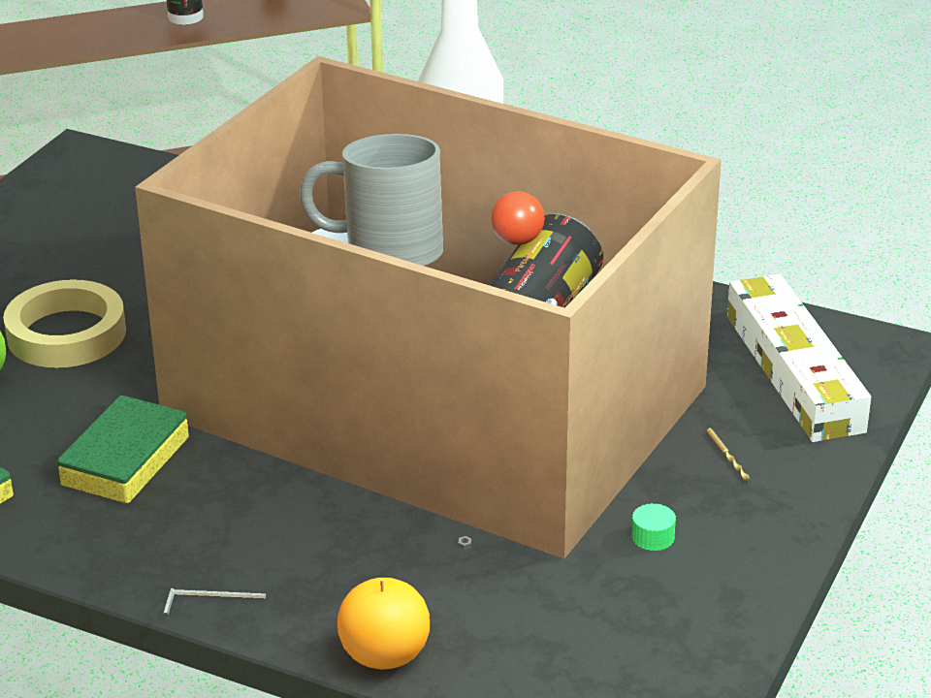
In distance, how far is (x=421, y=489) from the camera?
64.36 inches

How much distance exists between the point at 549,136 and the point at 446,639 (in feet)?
1.448

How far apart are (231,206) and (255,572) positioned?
32.9 cm

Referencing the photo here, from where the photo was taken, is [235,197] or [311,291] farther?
[235,197]

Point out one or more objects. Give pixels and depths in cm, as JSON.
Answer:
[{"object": "mug", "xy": [386, 196], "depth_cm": 160.7}]

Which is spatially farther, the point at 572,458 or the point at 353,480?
the point at 353,480

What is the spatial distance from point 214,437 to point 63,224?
0.388m

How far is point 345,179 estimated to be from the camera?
1.628 metres

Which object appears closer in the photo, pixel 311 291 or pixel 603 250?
pixel 311 291

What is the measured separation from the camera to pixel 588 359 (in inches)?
59.91

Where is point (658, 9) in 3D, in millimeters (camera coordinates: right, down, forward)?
(356, -628, 3871)

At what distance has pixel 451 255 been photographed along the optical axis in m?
1.838

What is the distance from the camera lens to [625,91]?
3599 mm

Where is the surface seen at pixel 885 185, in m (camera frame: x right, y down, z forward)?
(0.667, -0.259, 3.325)

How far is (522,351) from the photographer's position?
1509mm

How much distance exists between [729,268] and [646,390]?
1.504m

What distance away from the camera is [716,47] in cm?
373.6

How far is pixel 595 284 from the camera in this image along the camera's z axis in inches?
59.25
